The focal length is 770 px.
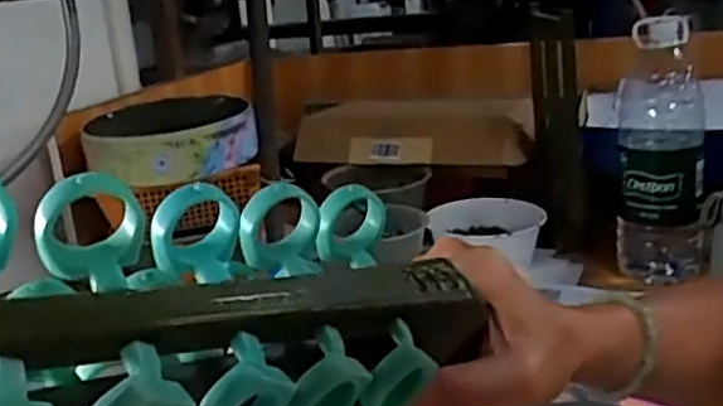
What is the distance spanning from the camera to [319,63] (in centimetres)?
158.2

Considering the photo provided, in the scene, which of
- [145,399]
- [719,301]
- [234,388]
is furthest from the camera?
[719,301]

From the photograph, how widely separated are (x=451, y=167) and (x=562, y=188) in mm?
191

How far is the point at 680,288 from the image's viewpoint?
43.7cm

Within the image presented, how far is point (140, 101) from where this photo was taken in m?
1.270

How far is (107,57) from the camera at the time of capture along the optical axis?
5.047 feet

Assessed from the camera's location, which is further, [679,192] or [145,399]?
[679,192]

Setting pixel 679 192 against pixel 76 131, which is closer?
pixel 679 192

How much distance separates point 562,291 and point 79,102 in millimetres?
1085

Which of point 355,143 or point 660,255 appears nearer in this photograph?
point 660,255

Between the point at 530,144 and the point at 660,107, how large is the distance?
0.833 feet

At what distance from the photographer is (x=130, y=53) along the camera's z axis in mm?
1647

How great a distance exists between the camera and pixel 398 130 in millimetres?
1257

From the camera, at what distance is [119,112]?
4.074ft

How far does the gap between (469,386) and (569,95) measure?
104.8cm

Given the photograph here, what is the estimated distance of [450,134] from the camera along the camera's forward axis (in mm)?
1223

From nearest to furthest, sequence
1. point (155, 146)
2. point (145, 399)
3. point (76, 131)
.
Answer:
point (145, 399) → point (155, 146) → point (76, 131)

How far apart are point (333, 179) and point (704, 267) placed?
55.0cm

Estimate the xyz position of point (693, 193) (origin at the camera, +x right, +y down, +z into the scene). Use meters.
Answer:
(0.404, -0.012, 0.948)

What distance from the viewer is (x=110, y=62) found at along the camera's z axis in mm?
1552

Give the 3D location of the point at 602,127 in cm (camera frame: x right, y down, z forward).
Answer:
(34.6, -10.8, 111.3)

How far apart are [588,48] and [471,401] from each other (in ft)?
3.378

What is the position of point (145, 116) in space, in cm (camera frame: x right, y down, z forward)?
(-35.6, -14.2, 125.7)
